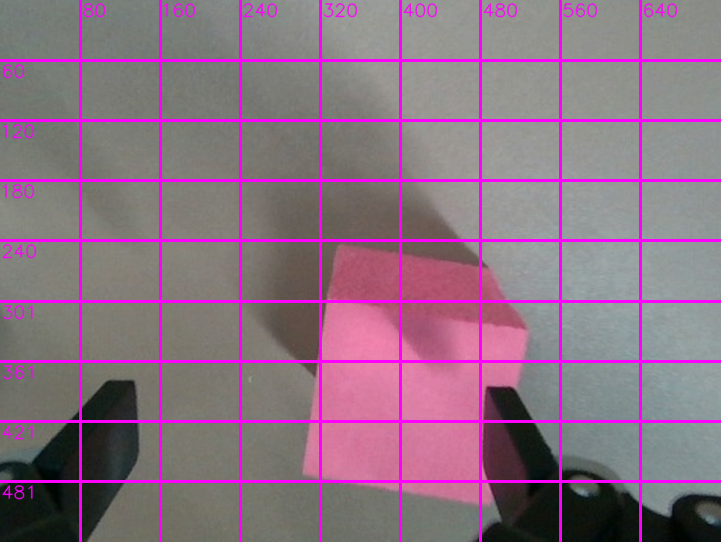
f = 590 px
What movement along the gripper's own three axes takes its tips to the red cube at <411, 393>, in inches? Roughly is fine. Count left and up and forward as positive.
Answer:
[-1, 0, 0]
